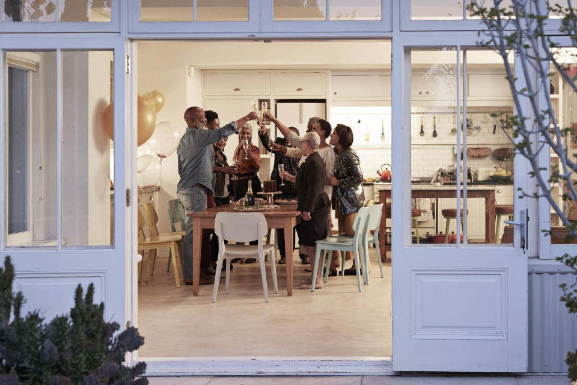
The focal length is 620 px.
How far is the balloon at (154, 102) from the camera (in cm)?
778.1
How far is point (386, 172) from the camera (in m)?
9.602
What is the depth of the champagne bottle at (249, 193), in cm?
650.4
